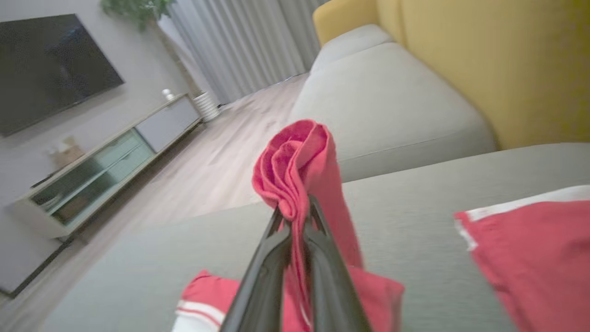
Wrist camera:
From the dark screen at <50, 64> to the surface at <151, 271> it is two hundred fifty-five centimetres.
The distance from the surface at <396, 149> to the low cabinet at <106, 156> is two hundred twenty-eight centimetres.
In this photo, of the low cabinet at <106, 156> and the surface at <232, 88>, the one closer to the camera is the low cabinet at <106, 156>.
